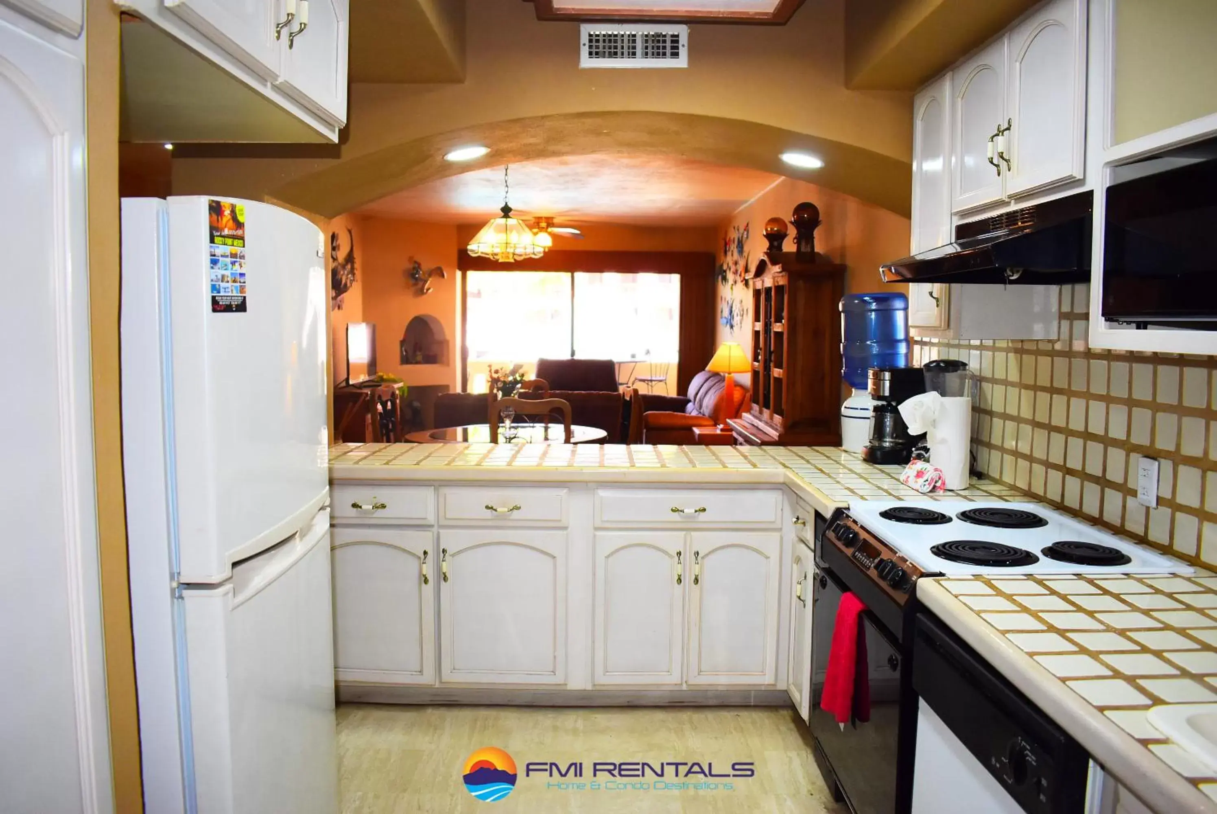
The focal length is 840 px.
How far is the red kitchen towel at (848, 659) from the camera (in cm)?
198.1
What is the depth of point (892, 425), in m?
2.898
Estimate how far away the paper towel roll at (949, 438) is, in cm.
247.3
